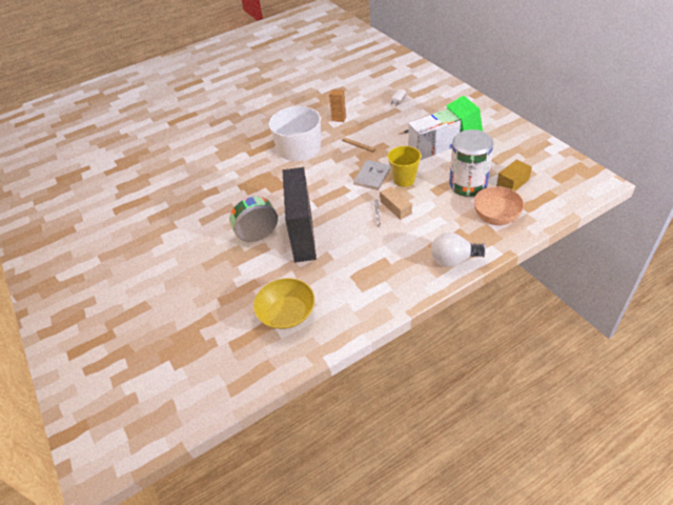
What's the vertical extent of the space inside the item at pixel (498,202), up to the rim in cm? 2.0
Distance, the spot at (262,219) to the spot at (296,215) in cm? 10.7
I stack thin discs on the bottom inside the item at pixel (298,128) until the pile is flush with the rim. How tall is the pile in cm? 6.3
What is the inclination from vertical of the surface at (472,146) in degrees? 88
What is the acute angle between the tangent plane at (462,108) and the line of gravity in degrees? 75
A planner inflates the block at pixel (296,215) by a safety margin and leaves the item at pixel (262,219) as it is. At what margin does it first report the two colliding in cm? 2.0
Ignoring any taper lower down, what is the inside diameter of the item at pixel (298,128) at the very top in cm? 10.6
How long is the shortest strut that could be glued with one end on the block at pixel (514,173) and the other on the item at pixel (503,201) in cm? 1.6
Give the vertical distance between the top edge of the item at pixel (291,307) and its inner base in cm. 2.7
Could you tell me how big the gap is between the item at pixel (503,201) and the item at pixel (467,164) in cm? 0.9
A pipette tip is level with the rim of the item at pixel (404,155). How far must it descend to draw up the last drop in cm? 5.8
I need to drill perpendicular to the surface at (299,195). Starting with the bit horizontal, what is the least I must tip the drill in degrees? 90
